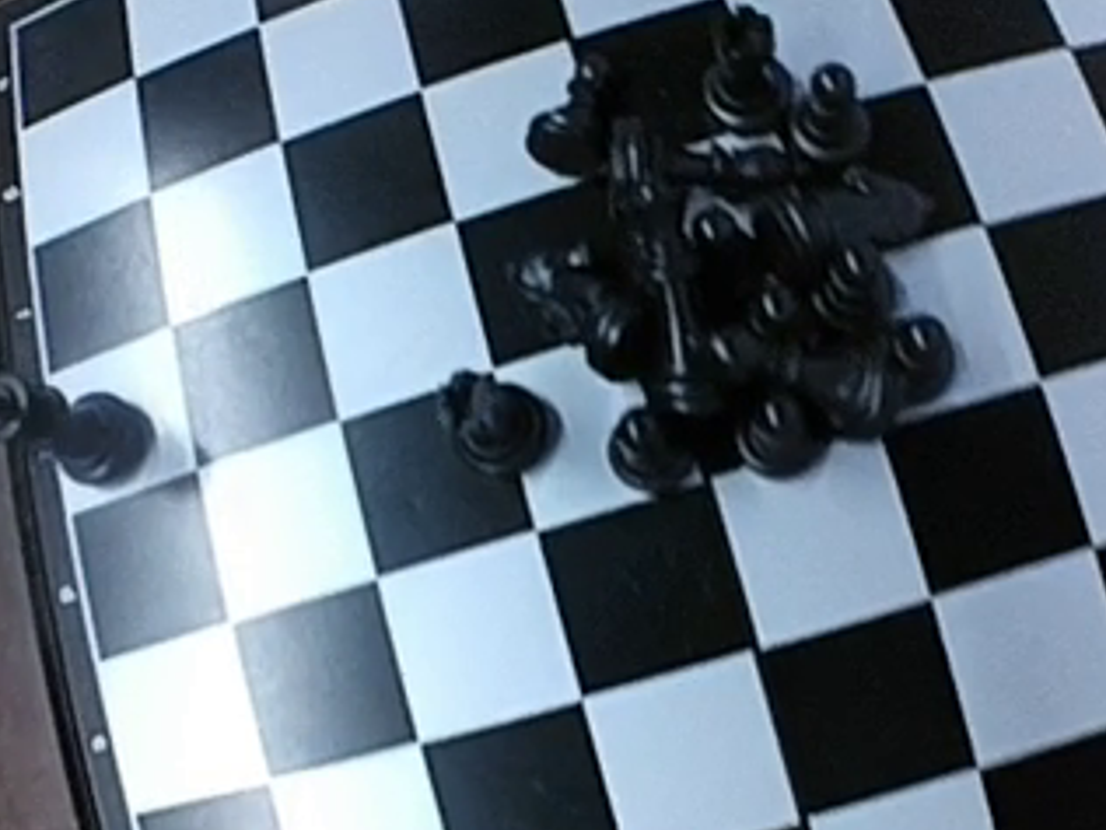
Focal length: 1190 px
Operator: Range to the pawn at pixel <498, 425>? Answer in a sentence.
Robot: It's about 21.1 cm away.
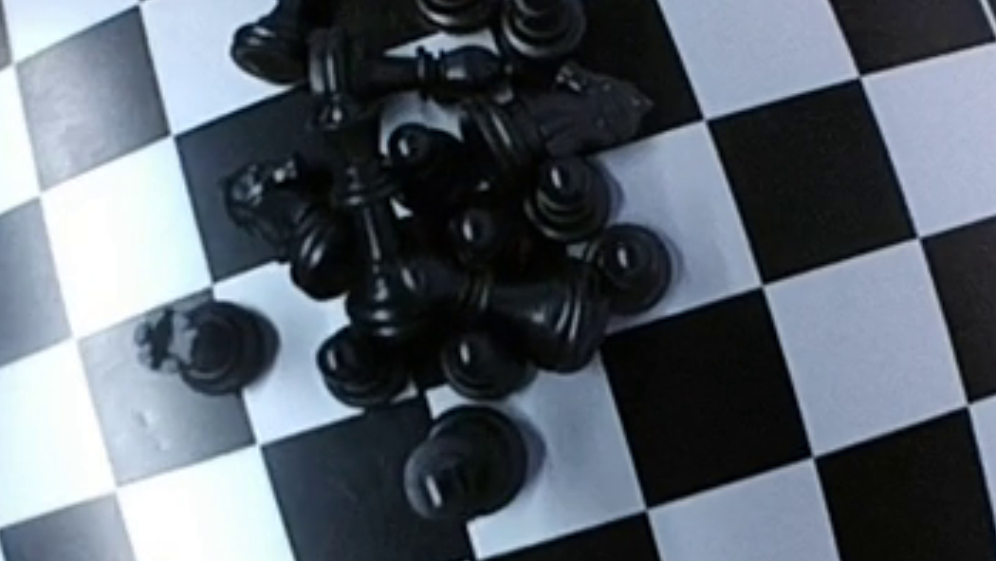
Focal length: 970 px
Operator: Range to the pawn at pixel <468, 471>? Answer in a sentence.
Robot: It's about 16.3 cm away.
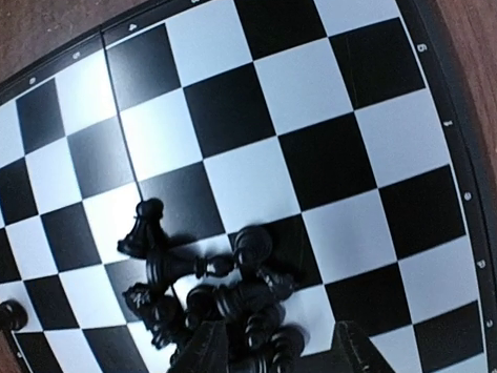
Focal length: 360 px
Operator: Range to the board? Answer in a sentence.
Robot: It's about 13.9 cm away.
